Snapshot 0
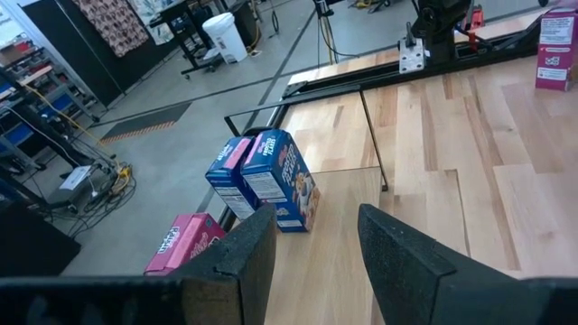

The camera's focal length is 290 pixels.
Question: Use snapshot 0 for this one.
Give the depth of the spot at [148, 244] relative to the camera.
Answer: 2.01 meters

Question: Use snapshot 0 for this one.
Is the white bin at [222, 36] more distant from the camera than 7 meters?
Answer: no

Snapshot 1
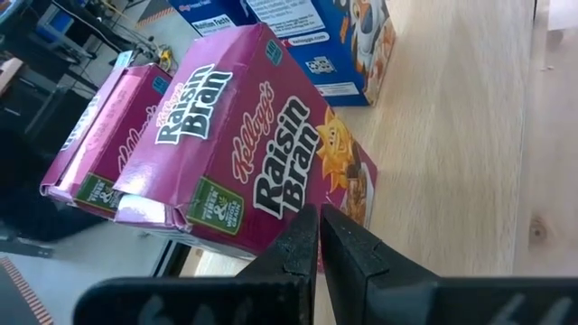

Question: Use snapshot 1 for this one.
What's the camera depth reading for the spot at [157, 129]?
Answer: 0.09 meters

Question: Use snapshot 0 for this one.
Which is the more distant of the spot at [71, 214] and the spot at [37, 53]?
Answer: the spot at [37, 53]

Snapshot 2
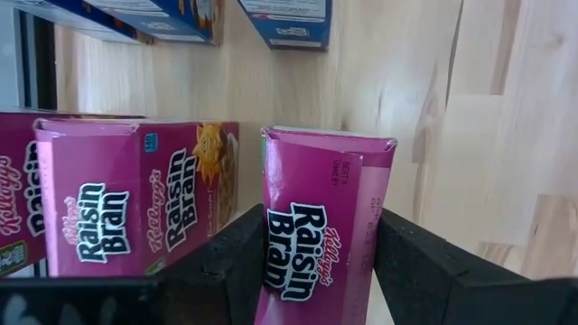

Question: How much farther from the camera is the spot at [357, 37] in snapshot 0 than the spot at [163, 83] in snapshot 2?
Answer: 3.05 meters

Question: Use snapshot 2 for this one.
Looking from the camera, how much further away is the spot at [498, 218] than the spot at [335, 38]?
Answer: 0.05 meters

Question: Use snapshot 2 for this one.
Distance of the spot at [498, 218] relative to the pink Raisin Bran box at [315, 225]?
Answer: 0.25 meters

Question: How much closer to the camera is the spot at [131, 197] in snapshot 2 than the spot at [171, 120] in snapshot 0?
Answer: 3.47 meters

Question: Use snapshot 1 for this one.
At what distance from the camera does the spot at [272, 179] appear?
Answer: 0.10 meters

